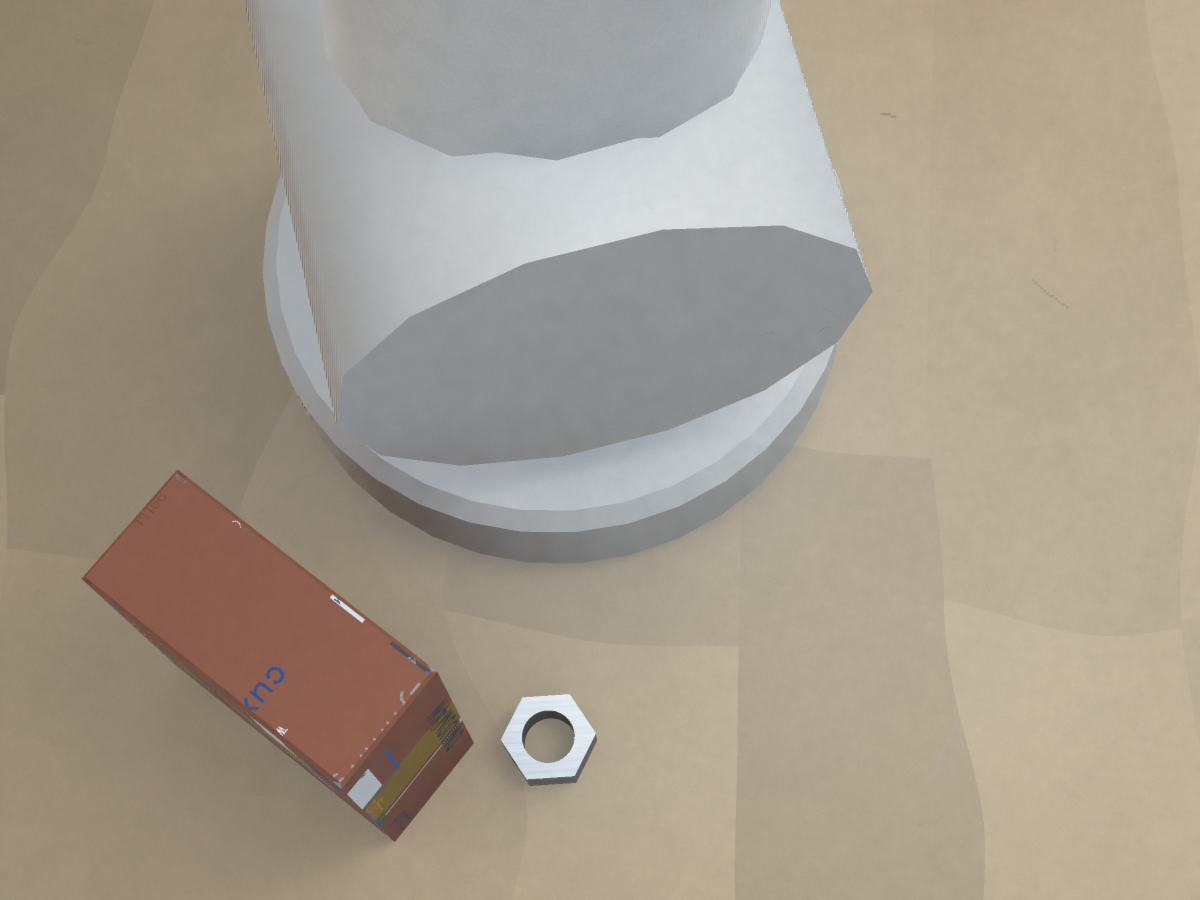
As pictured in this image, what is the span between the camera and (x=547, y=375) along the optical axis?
389 millimetres

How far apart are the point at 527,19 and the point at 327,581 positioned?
0.214 meters

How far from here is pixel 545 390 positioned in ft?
1.302

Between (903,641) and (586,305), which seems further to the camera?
(903,641)

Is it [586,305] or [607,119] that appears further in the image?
[586,305]

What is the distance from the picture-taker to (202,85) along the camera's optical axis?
0.529m

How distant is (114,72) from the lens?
531mm

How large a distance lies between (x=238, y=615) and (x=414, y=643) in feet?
0.285

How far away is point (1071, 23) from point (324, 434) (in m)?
0.228

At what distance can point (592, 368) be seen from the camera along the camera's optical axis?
1.286ft

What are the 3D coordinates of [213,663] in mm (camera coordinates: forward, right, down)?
(395, -77, 43)

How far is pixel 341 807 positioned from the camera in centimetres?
46.7

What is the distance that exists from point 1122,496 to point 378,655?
0.197 meters

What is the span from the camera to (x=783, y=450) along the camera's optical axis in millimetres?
480

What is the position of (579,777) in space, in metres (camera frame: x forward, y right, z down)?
(0.467, -0.005, 0.077)

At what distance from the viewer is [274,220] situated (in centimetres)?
47.9

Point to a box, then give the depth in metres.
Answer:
(284, 653), 0.395 metres

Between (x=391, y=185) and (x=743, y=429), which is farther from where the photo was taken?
(x=743, y=429)
